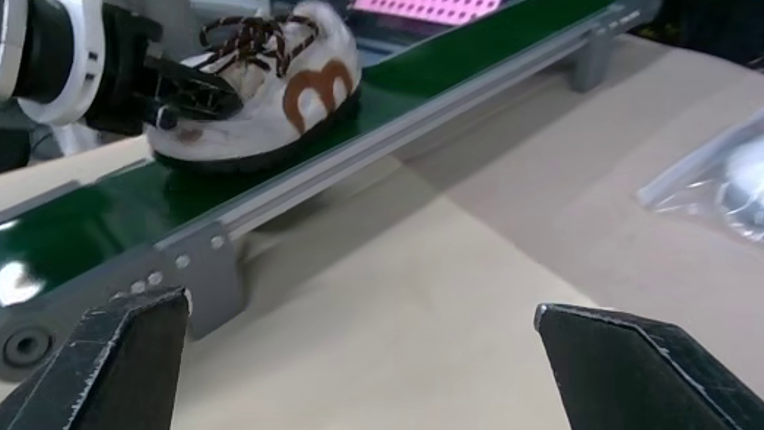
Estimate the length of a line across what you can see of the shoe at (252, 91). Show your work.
True span ≈ 10.0 cm
Endpoints: (236, 18), (269, 168)
Apparent span = √((269 − 236)² + (168 − 18)²) = 154 px
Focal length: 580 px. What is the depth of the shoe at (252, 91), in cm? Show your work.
Distance = focal length × true span ÷ apparent span = 580 × 10.0 ÷ 154 = 37.7 cm
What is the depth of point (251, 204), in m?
0.34
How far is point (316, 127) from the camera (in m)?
0.39
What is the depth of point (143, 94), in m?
0.31
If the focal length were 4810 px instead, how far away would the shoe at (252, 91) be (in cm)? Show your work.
Distance = focal length × true span ÷ apparent span = 4810 × 10.0 ÷ 154 = 312.3 cm
